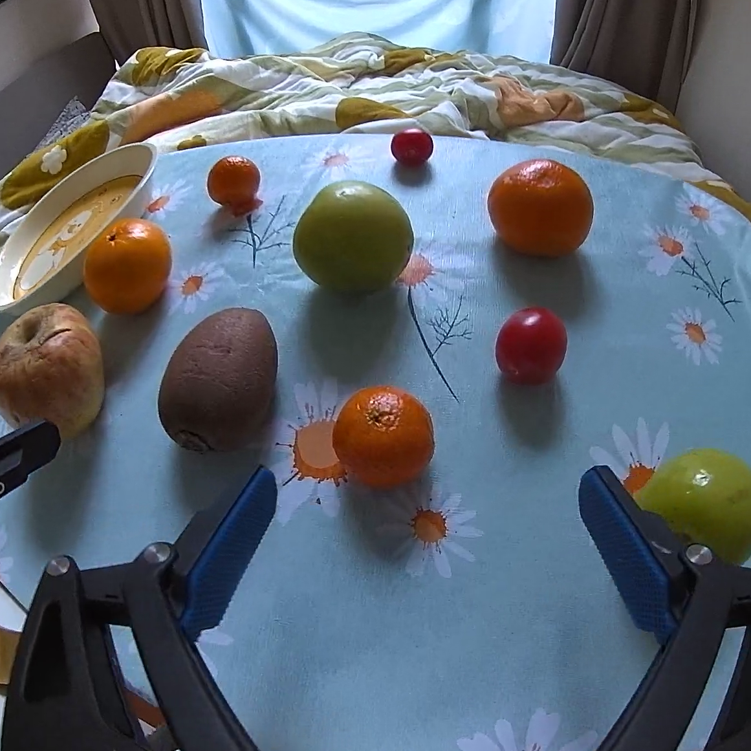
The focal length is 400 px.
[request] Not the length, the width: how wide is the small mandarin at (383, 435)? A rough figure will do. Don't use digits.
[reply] Four centimetres.
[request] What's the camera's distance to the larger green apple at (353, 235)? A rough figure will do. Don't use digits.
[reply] Sixteen centimetres.
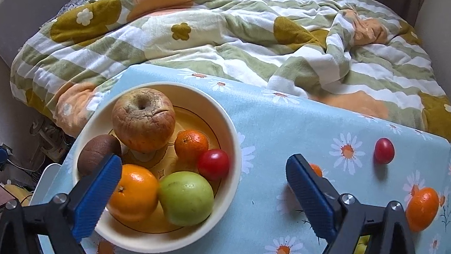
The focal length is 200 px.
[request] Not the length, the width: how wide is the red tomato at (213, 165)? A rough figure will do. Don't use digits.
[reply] Three centimetres.
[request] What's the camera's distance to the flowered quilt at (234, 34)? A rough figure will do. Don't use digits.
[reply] Sixty-one centimetres.
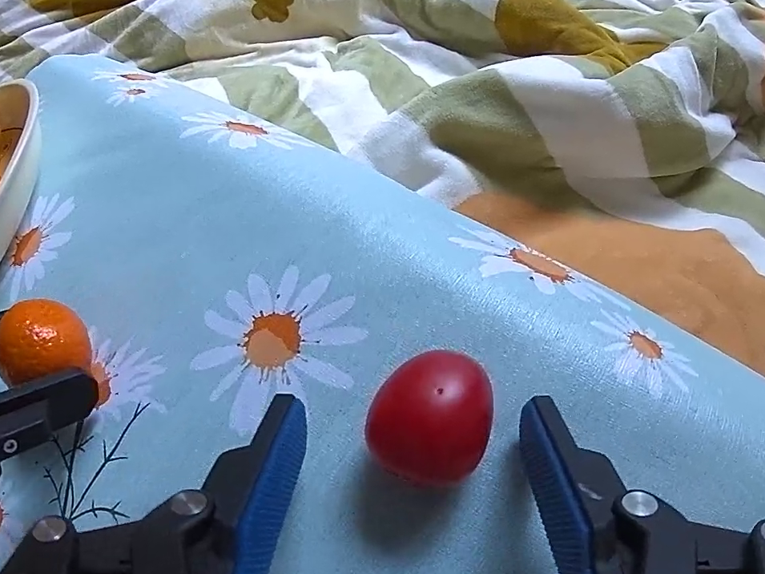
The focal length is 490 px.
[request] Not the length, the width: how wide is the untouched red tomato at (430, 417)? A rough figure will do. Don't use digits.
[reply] Three centimetres.
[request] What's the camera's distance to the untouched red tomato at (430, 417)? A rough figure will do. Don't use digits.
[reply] Eleven centimetres.
